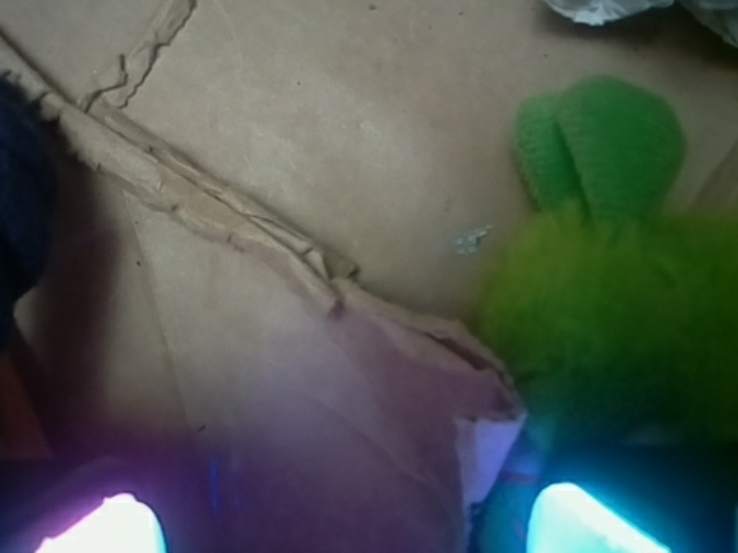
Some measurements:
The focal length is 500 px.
Please report the distance between the lens and the spot at x=41, y=295. (Unit: mm) Answer in a sentence.
From where the picture was taken, the spot at x=41, y=295 is about 92 millimetres away.
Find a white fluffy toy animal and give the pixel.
I can't tell, because I don't see any white fluffy toy animal.
Need depth of the fuzzy lime-green plush animal near x=626, y=300 from the camera. (Unit: mm) Answer in a sentence.
The camera is separated from the fuzzy lime-green plush animal near x=626, y=300 by 86 millimetres.
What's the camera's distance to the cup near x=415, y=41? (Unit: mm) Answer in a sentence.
I can't tell, because I don't see any cup.
